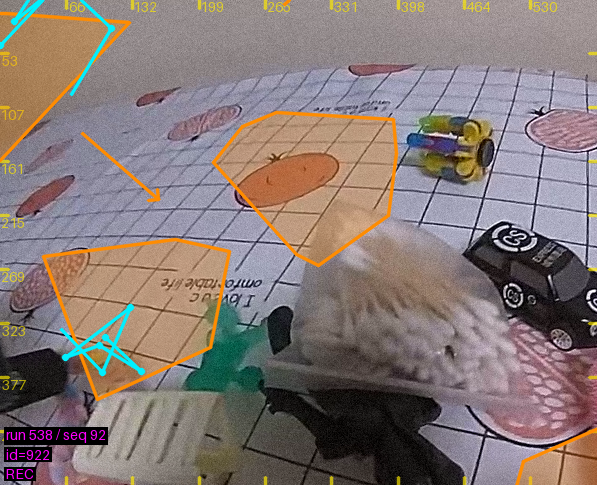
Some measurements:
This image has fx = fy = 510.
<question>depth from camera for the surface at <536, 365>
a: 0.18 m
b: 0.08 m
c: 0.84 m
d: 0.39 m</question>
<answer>a</answer>
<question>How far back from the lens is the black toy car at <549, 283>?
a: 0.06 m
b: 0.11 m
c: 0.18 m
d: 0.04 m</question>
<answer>c</answer>
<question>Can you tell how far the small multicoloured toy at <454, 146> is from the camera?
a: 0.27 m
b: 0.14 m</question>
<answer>a</answer>
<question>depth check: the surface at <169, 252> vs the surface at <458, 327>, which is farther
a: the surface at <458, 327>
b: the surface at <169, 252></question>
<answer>b</answer>
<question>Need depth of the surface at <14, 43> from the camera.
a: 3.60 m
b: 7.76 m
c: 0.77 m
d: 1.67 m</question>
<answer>c</answer>
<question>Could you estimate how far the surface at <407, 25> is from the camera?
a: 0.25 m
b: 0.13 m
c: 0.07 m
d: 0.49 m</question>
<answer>d</answer>
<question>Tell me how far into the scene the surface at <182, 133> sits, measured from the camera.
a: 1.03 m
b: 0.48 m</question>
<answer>b</answer>
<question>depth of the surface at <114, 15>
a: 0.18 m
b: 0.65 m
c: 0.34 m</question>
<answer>b</answer>
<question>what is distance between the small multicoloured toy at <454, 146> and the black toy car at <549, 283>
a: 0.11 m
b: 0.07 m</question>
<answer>a</answer>
